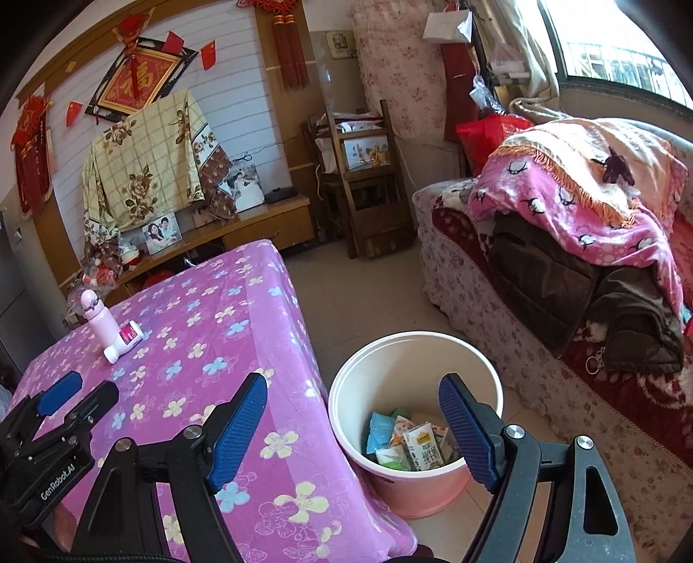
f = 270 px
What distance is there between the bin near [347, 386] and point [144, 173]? 1.72 m.
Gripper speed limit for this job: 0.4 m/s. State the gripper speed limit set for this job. The gripper speed limit is 0.4 m/s.
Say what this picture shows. A lived-in room seen from behind black and blue gripper jaws, with a cloth-covered table, an open bin and a sofa piled with blankets and clothes.
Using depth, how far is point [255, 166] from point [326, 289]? 1.00 m.
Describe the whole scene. A purple flowered cloth covers a table on the left, with a pink bottle and a small white and pink container on it, and a pale bin holding some packets and wrappers stands beside it. On the right, a sofa is heaped with a pink blanket, an orange fringed cover and dark clothing under a window. Red hanging decorations, a draped patterned cloth, a low wooden cabinet and a wooden chair are at the back, and gripper jaws with blue pads reach in from the bottom.
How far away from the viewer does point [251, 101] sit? 1.27 m.
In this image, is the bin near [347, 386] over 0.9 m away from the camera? Nope.
